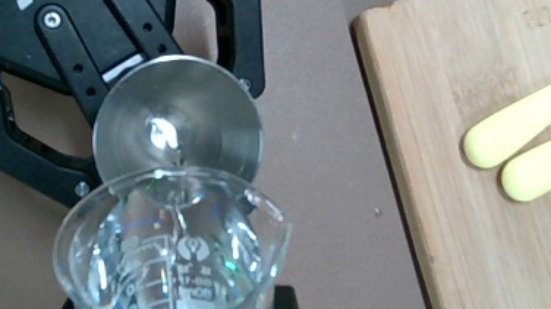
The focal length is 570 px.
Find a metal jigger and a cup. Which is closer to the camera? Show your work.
Metal jigger: at (180, 113), depth ≈ 16.4 cm
Cup: at (170, 254), depth ≈ 13.6 cm
Comparison: 13.6 < 16.4
Closer: cup
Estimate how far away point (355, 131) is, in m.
0.293
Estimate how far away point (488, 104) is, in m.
0.283
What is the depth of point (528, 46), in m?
0.288
